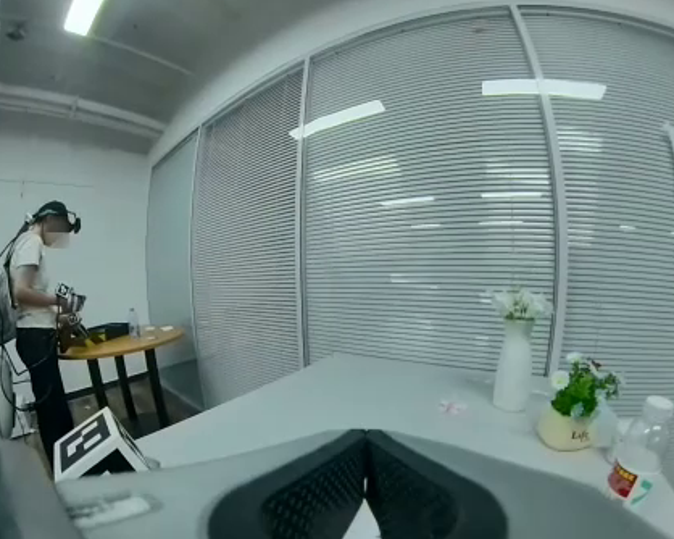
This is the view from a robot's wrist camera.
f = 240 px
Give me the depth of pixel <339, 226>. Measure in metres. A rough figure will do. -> 1.11 m.
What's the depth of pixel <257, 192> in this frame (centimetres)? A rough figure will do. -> 140 cm.
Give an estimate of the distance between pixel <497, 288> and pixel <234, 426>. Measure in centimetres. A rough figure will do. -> 92 cm.
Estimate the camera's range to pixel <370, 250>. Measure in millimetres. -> 1030 mm.
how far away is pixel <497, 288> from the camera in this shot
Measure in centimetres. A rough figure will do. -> 76 cm.
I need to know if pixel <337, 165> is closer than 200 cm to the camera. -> Yes.
